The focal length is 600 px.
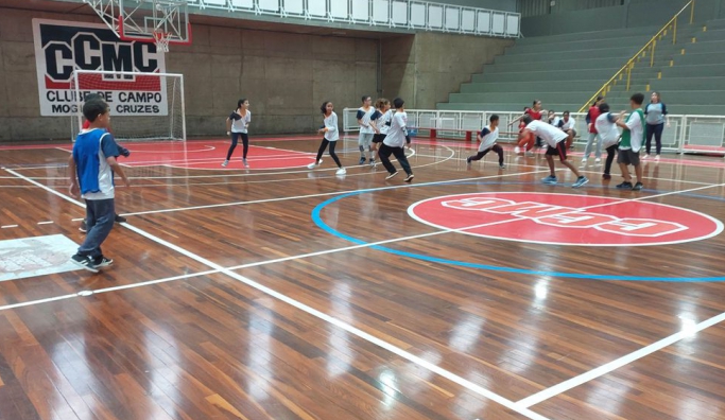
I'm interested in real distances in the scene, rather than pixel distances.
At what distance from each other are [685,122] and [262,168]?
12.8m

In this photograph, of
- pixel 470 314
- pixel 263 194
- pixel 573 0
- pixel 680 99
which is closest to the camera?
pixel 470 314

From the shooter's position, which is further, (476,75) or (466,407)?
(476,75)

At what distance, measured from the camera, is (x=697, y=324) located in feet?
14.3

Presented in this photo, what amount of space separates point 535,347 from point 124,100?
21.9 metres

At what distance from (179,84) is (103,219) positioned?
19789mm

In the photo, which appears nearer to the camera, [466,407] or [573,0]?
[466,407]

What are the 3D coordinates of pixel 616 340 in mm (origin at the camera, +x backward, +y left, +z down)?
(-4039, -1723, 891)

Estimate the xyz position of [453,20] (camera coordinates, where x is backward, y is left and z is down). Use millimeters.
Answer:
(-28556, -4346, -9012)

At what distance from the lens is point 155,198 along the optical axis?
964 cm

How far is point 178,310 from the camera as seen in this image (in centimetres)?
461

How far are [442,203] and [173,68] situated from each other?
1776 cm

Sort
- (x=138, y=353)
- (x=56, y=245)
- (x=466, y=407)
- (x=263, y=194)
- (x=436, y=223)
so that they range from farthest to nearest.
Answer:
1. (x=263, y=194)
2. (x=436, y=223)
3. (x=56, y=245)
4. (x=138, y=353)
5. (x=466, y=407)

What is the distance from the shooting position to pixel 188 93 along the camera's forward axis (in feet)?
79.7

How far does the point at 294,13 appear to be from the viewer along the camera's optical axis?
23.6 meters

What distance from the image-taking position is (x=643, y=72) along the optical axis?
78.4 feet

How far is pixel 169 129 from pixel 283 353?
2203cm

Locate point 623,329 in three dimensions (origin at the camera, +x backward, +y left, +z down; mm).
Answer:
(-4243, -1862, 852)

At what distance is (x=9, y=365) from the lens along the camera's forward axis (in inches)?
143

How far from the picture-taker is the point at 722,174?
13.3 metres

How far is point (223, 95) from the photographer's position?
25.2 m

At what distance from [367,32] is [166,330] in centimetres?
2400

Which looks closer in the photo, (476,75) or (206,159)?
(206,159)
